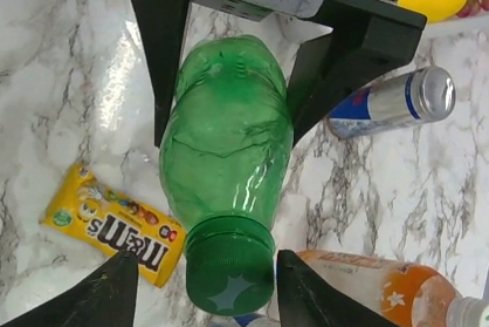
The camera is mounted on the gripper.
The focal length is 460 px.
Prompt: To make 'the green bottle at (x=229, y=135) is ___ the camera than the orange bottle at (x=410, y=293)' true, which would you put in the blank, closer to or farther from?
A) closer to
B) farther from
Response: A) closer to

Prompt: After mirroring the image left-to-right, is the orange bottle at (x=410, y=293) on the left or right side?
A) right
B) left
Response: B) left

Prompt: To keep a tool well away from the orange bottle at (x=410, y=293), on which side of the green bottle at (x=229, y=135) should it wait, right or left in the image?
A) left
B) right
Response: A) left

